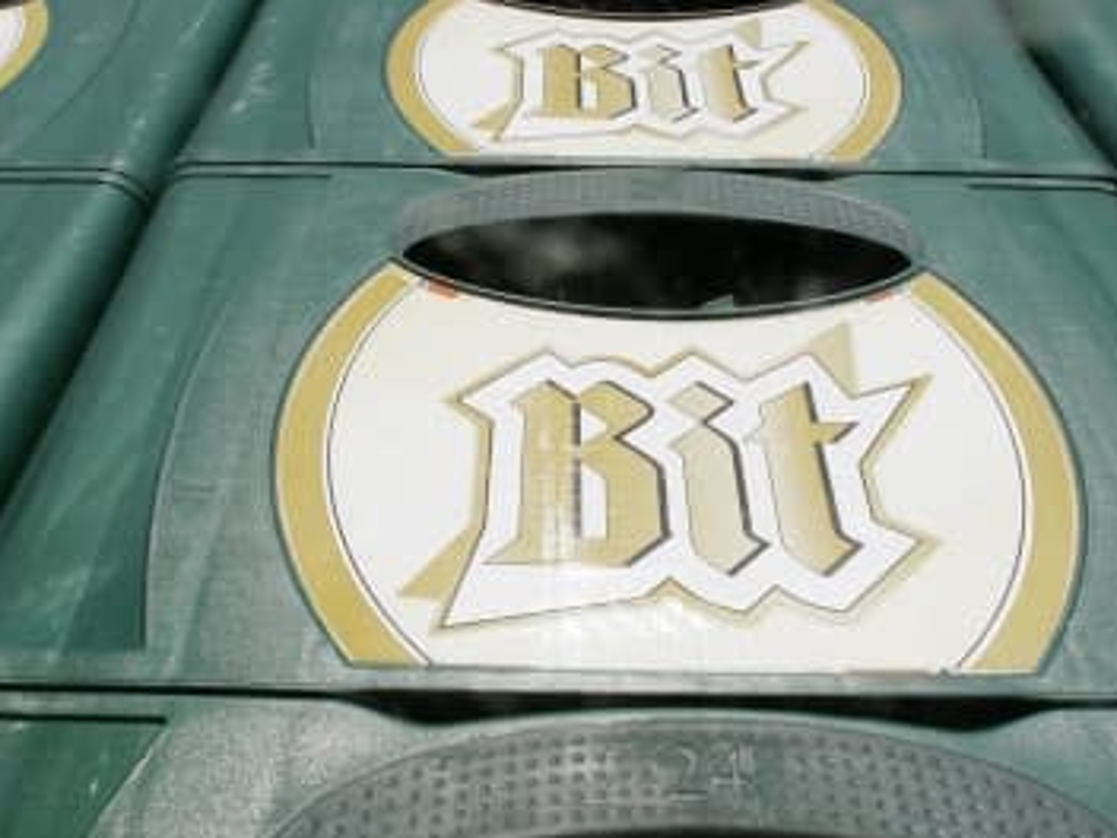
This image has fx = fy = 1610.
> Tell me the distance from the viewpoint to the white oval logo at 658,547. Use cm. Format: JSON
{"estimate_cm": 36.3}
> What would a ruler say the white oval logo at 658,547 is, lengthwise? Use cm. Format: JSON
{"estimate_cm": 18.8}
